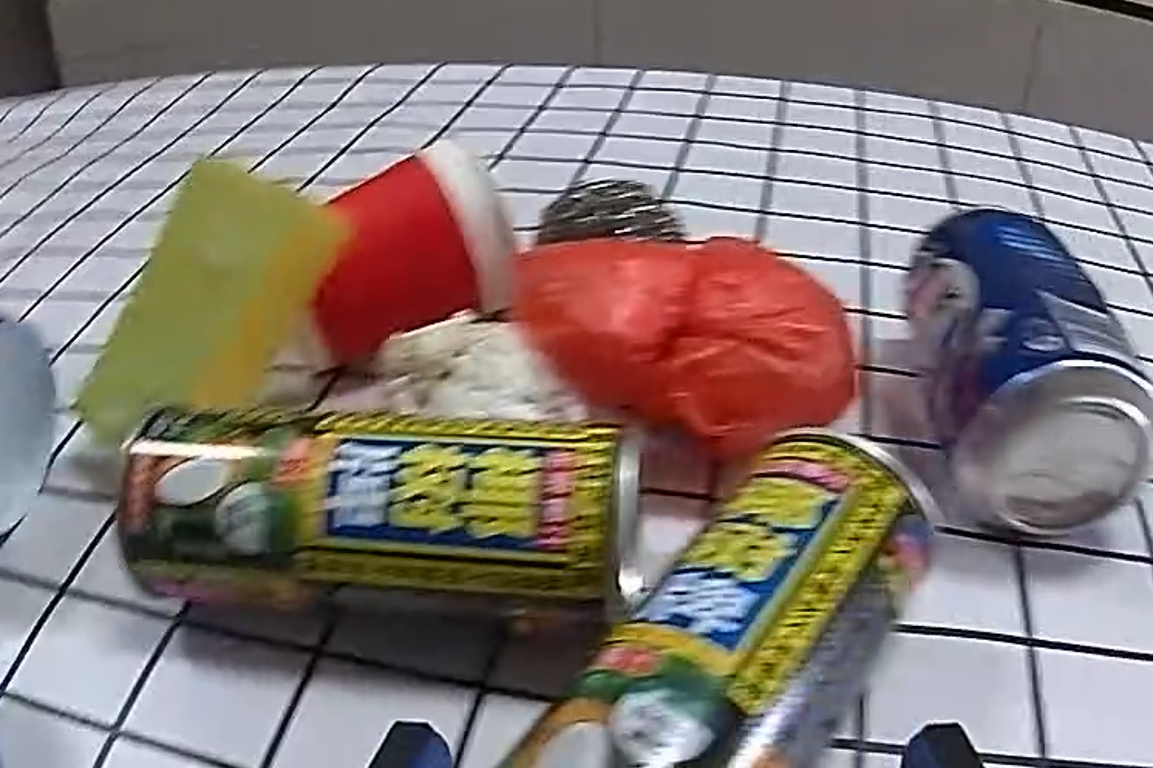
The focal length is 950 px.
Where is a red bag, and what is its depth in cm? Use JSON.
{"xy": [694, 339], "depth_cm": 25.6}
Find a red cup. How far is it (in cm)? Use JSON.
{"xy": [416, 254], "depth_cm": 29.1}
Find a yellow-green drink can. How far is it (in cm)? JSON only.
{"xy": [694, 717], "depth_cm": 16.4}
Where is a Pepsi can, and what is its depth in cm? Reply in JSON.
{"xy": [1034, 377], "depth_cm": 22.9}
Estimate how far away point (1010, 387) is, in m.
0.232
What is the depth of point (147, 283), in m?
0.267
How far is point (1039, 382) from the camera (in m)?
0.229
